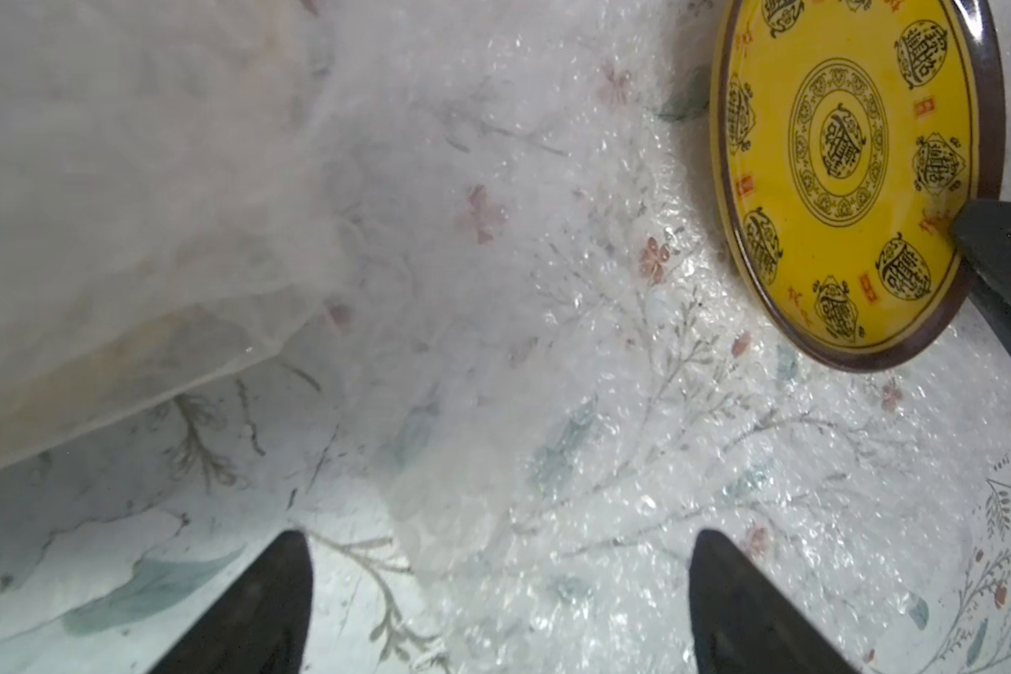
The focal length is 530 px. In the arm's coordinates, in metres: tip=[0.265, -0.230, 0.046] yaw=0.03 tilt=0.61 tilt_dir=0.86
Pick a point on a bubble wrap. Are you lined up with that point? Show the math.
Bubble wrap: pixel (588, 409)
Going straight down, the gripper lands at: (439, 470)
Gap right in the image ≈ 0.043 m
Gap up in the image ≈ 0.010 m
Image right, in the arm's axes = (cos(yaw), sin(yaw)) = (cos(0.03), sin(0.03)) = (1.000, 0.030)
Image up, in the arm's axes = (-sin(yaw), cos(yaw)) = (-0.030, 1.000)
Move = gap right × image right + gap up × image up = 0.043 × (1.000, 0.030) + 0.010 × (-0.030, 1.000) = (0.043, 0.011) m
Goal = tip + move = (0.265, -0.230) + (0.043, 0.011) = (0.308, -0.219) m
Length of the move = √(0.043² + 0.011²) = 0.044 m
Lined up (within 0.02 m)? 0.044 ≥ 0.02, so no
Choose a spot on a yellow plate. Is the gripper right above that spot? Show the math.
Yellow plate: pixel (855, 75)
Going straight down, the gripper lands at: (439, 470)
Gap right in the image ≈ 0.148 m
Gap up in the image ≈ 0.108 m
Image right, in the arm's axes = (cos(yaw), sin(yaw)) = (cos(0.03), sin(0.03)) = (1.000, 0.030)
Image up, in the arm's axes = (-sin(yaw), cos(yaw)) = (-0.030, 1.000)
Move = gap right × image right + gap up × image up = 0.148 × (1.000, 0.030) + 0.108 × (-0.030, 1.000) = (0.145, 0.112) m
Goal = tip + move = (0.265, -0.230) + (0.145, 0.112) = (0.410, -0.118) m
Length of the move = √(0.145² + 0.112²) = 0.183 m
Lined up (within 0.02 m)? 0.183 ≥ 0.02, so no
